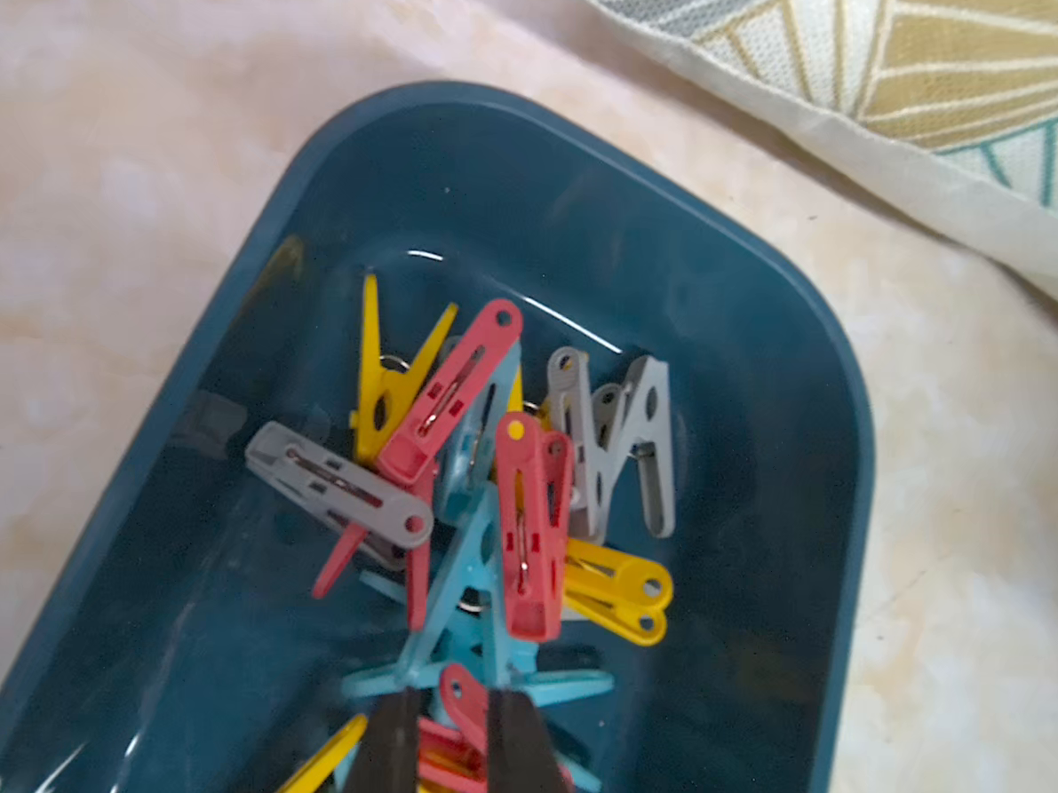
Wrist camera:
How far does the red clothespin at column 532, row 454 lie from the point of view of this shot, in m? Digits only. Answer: 0.157
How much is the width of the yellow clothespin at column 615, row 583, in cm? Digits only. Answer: 2.6
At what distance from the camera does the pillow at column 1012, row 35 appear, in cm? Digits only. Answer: 14.5
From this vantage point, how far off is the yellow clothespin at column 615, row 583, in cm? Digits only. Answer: 16.1
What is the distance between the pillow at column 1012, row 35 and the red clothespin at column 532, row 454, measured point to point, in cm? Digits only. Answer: 15.0
